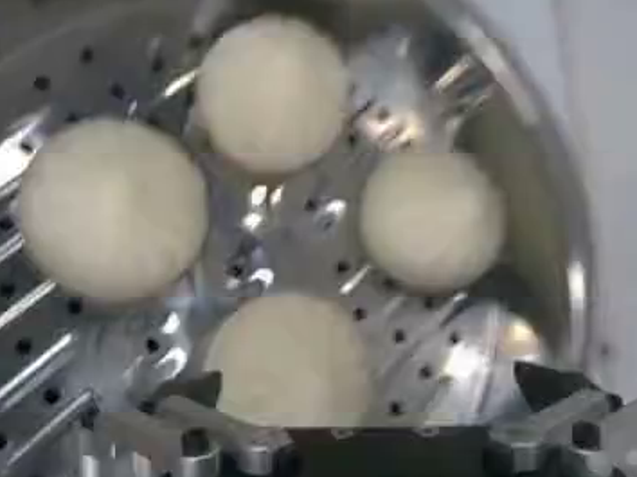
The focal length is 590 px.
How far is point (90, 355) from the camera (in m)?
0.243
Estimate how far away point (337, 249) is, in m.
0.293
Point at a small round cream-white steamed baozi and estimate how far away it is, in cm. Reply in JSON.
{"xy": [112, 191], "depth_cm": 22.1}
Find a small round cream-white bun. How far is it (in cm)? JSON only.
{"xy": [432, 215], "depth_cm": 26.9}
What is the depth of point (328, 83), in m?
0.265
